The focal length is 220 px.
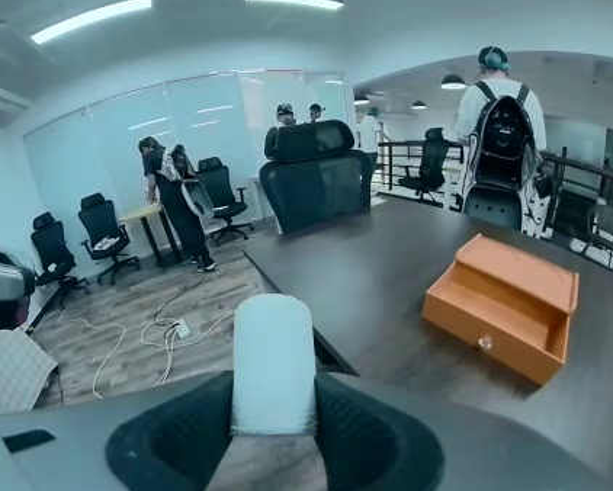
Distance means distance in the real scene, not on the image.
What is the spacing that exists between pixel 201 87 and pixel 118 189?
6.140 feet

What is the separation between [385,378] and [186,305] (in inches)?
71.86

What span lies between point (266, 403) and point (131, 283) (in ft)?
9.246

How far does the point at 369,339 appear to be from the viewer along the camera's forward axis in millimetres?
349

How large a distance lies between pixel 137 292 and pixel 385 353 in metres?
2.482

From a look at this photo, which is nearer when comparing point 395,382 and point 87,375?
point 395,382

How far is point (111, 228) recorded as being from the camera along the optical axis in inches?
89.76

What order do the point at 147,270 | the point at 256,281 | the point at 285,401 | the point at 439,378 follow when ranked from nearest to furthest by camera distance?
the point at 285,401, the point at 439,378, the point at 256,281, the point at 147,270

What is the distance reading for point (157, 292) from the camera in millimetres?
1859

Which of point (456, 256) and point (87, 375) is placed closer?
point (456, 256)

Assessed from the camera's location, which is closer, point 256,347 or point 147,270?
point 256,347

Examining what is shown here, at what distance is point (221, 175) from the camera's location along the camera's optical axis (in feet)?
9.698

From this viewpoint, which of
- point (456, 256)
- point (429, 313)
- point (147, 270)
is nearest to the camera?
point (429, 313)

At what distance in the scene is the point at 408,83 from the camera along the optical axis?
14.409 ft

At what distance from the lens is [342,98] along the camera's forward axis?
12.944ft

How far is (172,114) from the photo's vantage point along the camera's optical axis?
2496mm

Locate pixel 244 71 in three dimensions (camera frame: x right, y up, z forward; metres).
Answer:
(-0.851, 2.721, 2.880)

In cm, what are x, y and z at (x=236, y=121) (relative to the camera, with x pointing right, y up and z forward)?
(-100.9, 191.4, 302.3)

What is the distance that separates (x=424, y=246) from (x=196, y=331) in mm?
1497

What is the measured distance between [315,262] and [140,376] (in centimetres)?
136.1

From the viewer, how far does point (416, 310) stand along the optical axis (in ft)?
1.302

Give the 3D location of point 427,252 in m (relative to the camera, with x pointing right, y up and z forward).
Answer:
(0.340, -0.013, 0.590)

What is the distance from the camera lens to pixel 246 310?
0.359 feet
